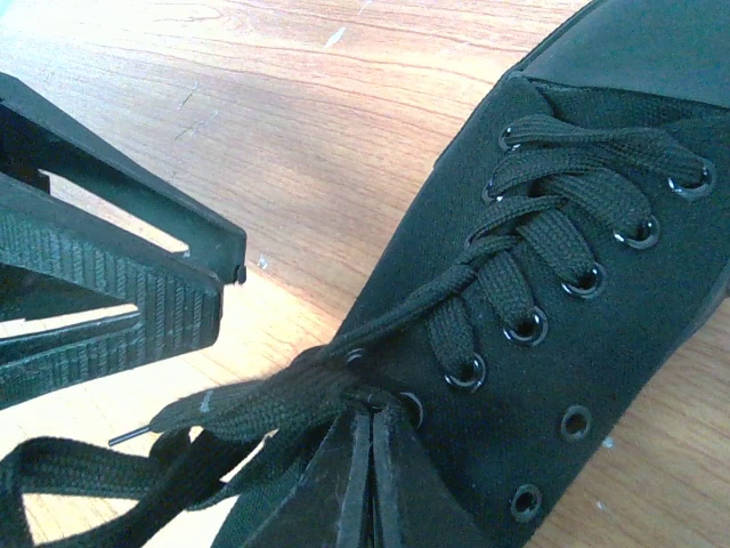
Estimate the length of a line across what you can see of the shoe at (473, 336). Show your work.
Physical size ≈ 7.7 cm
Endpoints: (388, 246), (588, 458)
Size in the image = √((588 − 388)² + (458 − 246)²) = 291 px
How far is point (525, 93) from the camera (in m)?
0.129
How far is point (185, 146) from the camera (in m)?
0.249
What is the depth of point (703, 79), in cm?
10.5
